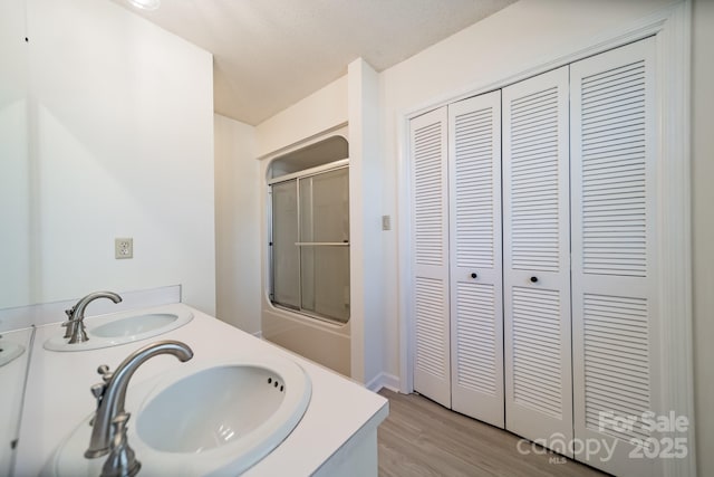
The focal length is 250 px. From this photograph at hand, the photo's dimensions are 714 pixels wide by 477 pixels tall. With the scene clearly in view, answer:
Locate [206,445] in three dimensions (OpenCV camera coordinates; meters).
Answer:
(-0.41, 0.56, 0.67)

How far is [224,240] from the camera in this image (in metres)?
2.53

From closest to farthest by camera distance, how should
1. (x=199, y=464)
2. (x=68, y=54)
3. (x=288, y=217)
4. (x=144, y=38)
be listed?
1. (x=199, y=464)
2. (x=68, y=54)
3. (x=144, y=38)
4. (x=288, y=217)

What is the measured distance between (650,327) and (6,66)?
9.39ft

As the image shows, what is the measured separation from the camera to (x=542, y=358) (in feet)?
4.25

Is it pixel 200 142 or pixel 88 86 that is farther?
pixel 200 142

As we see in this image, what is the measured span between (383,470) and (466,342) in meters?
0.81

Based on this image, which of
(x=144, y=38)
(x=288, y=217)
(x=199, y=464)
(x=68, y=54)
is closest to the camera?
(x=199, y=464)

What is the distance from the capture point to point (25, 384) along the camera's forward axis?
65cm

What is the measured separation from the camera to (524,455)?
1.25 m

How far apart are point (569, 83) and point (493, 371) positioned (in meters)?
1.58

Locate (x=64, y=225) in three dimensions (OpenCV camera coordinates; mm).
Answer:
(-1355, -62, 1143)

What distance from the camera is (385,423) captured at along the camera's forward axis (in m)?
1.48

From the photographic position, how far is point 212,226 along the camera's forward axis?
165 centimetres

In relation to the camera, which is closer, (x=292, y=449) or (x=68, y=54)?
(x=292, y=449)

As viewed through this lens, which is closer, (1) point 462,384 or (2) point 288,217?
(1) point 462,384

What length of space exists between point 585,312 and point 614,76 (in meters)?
1.09

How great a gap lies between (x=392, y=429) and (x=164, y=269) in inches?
63.9

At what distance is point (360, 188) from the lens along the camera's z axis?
5.79 ft

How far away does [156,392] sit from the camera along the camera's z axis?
2.07 feet

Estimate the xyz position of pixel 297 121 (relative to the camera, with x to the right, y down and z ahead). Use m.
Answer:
(-0.56, -1.11, 2.34)

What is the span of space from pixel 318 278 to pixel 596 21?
2.42m

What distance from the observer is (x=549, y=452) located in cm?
125
